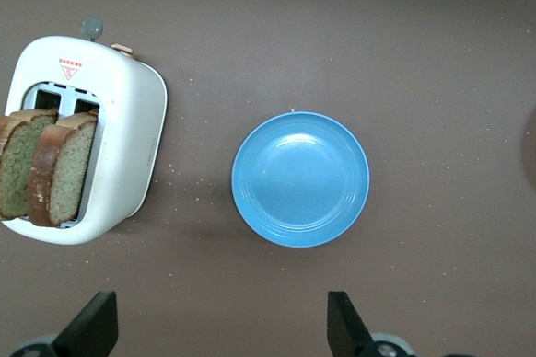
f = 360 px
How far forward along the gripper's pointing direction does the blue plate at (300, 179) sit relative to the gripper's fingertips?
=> 365 mm along the approach axis.
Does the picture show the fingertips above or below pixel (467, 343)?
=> The fingertips appear above pixel (467, 343) in the picture.
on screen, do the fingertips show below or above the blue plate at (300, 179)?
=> In the 2D image, the fingertips are below the blue plate at (300, 179).
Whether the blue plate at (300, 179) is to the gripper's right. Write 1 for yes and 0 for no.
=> 1
